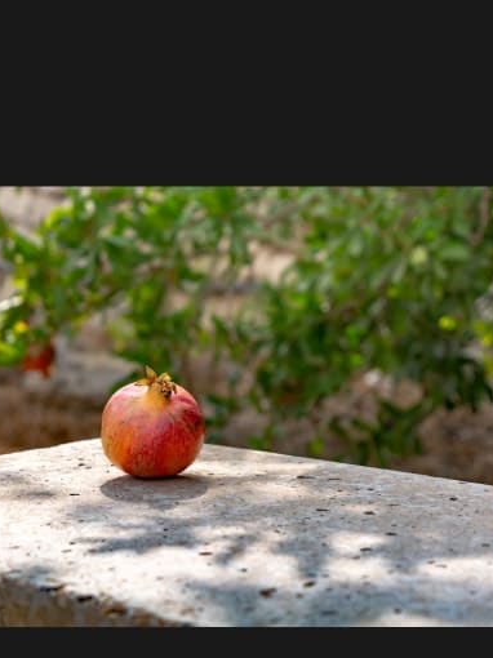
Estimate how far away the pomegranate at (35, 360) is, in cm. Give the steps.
Endpoints: (20, 363), (54, 363)
Physical size ≈ 12.4 cm
Apparent size = 54 − 20 = 34 px
Focal length ≈ 1120 px
Distance = focal length × physical size ÷ apparent size = 1120 × 12.4 ÷ 34 = 408.5 cm
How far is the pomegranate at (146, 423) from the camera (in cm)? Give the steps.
Endpoints: (149, 368), (149, 479)
Physical size ≈ 23.4 cm
Apparent size = 479 − 368 = 111 px
Distance = focal length × physical size ÷ apparent size = 1120 × 23.4 ÷ 111 = 236.1 cm
